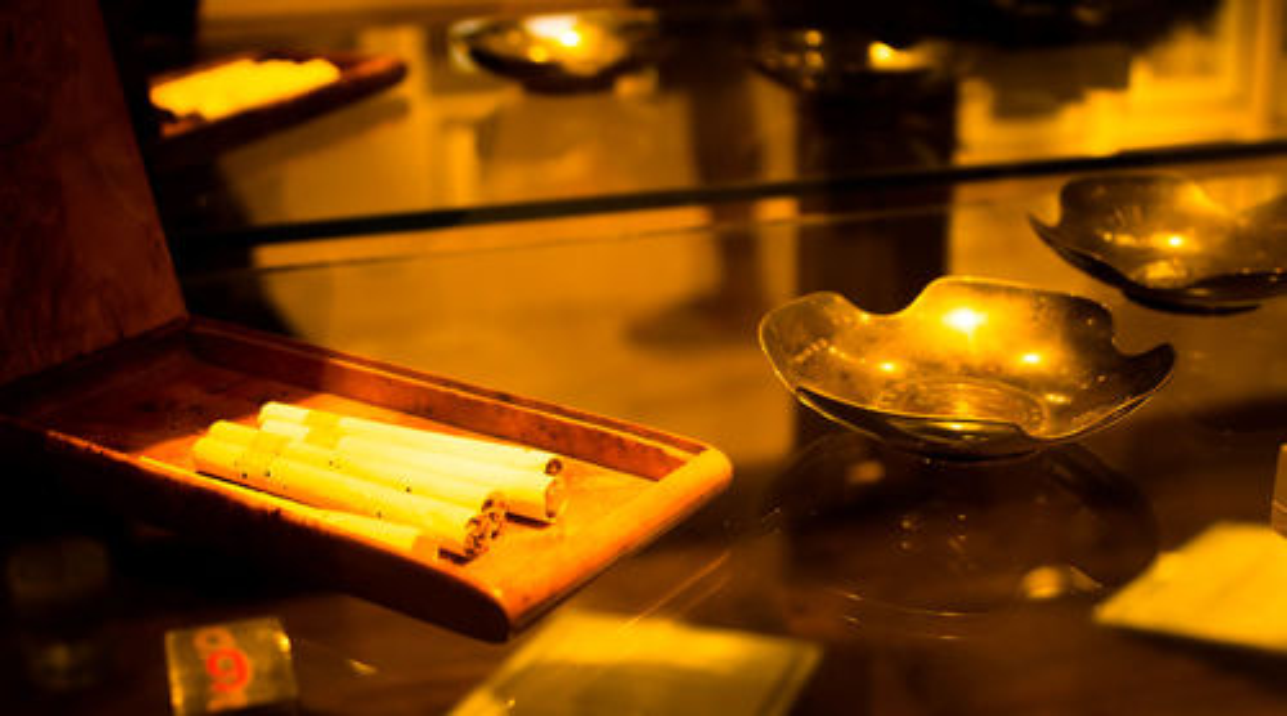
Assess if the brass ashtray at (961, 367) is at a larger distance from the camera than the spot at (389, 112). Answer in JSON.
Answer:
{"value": false}
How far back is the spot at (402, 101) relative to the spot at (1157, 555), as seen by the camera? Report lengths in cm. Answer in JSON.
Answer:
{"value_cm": 29.4}
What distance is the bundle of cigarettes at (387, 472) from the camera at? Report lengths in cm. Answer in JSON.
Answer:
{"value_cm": 47.0}
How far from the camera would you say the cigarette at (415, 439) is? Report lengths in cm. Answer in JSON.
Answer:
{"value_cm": 48.7}
